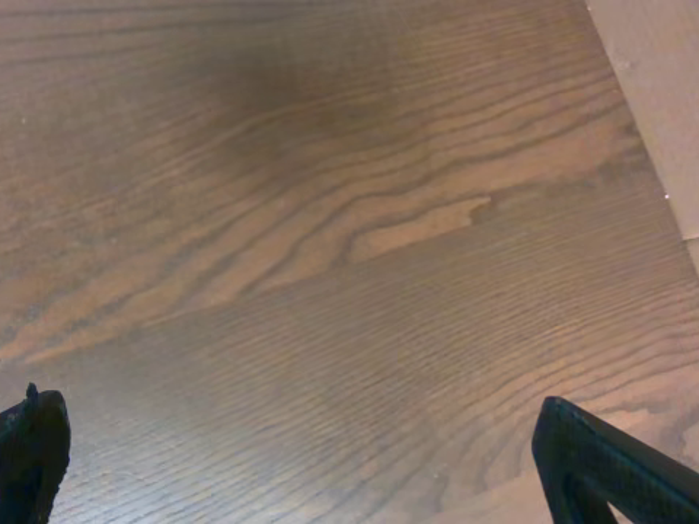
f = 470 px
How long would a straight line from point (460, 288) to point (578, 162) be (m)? 0.151
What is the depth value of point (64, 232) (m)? 0.290
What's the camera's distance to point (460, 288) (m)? 0.357
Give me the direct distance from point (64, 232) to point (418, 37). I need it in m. 0.301
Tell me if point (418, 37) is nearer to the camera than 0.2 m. No.
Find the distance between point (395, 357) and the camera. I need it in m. 0.337
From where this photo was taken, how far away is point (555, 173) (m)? 0.394
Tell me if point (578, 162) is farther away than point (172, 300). Yes.
